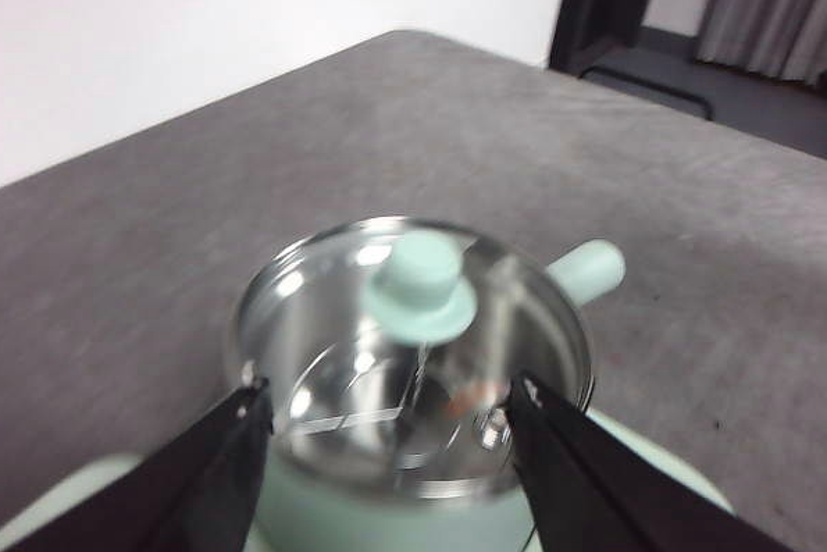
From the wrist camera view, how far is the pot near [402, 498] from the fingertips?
11.6 centimetres
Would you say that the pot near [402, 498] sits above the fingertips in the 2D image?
no
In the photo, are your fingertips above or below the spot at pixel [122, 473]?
above
